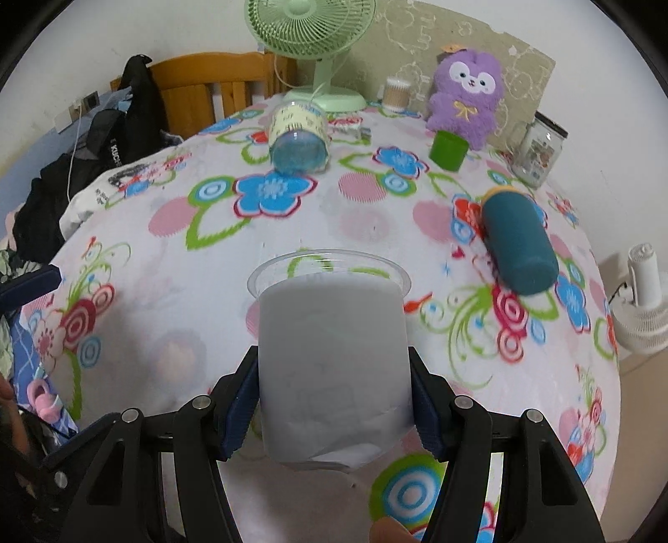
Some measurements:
Question: As seen in the photo, which lies farther from the camera: the white paper wrap @ column 332, row 359 or the surface at column 447, row 363?
Answer: The surface at column 447, row 363.

Question: Is distance camera to the surface at column 136, row 407 smaller than 60 mm? Return a boolean.
Answer: False

Question: Is the surface at column 246, row 191 at a shallower depth than the surface at column 337, row 483? Return a boolean.
Answer: False

Question: Estimate the extra distance from the camera to the surface at column 492, row 168 compared with the surface at column 531, row 425. [mm]
Answer: 296 mm.

Question: Estimate how far the white paper wrap @ column 332, row 359 lies from the surface at column 492, row 168 in the physical scene. [mm]
Answer: 449 mm.

